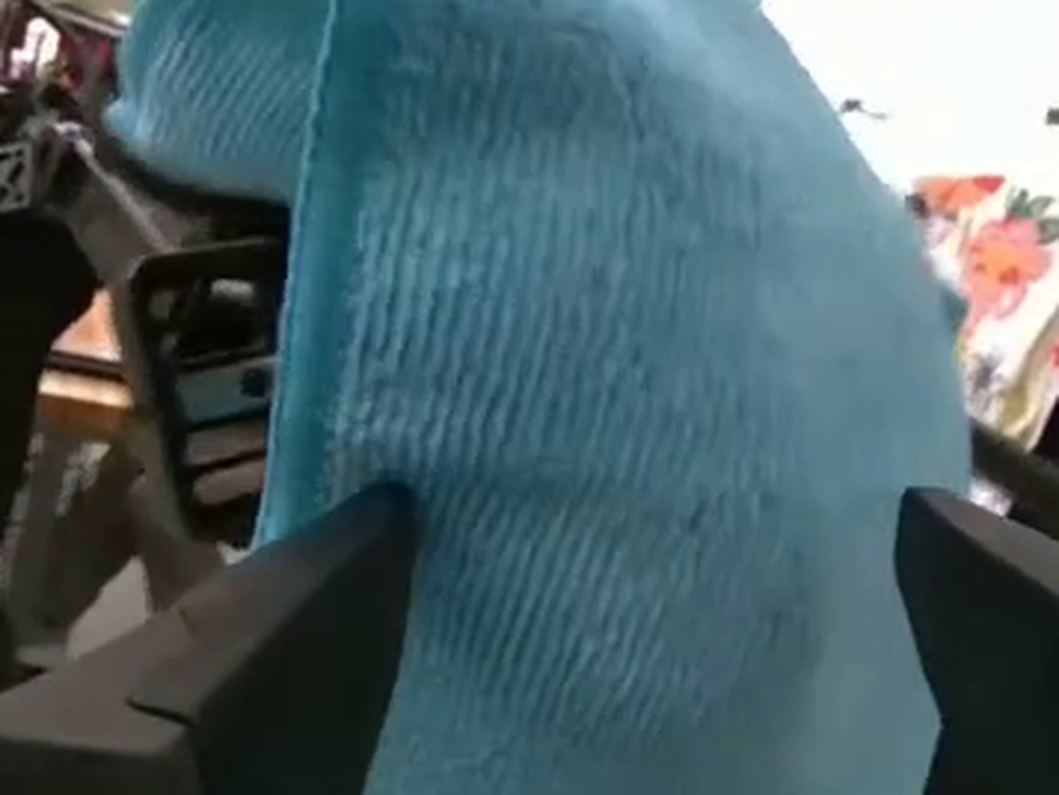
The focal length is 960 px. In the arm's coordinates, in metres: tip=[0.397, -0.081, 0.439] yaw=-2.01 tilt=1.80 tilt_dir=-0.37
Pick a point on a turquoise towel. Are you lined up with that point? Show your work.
Turquoise towel: pixel (615, 321)
Going straight down, the gripper lands at: (627, 662)
Error right in the image: about -0.012 m
Error up in the image: about 0.007 m
Image right, in the arm's axes = (cos(yaw), sin(yaw)) = (cos(-2.01), sin(-2.01)) = (-0.425, -0.905)
Image up, in the arm's axes = (-sin(yaw), cos(yaw)) = (0.905, -0.425)
Move = error right * image right + error up * image up = -0.012 * (-0.425, -0.905) + 0.007 * (0.905, -0.425) = (0.011, 0.008) m
Goal = tip + move = (0.397, -0.081) + (0.011, 0.008) = (0.408, -0.073) m
Length of the move = sqrt(0.011^2 + 0.008^2) = 0.014 m
Lined up (within 0.02 m)? 0.014 < 0.02, so yes
